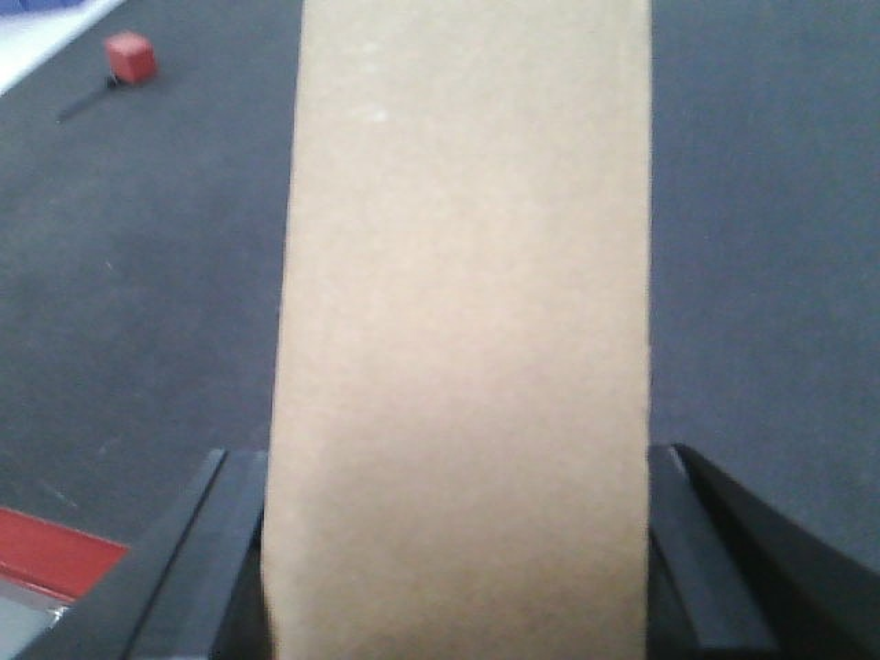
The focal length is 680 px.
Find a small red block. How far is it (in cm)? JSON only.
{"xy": [129, 51], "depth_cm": 73.0}
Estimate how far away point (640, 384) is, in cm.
8.1
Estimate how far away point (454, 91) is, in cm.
8.4
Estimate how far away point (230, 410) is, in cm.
43.2
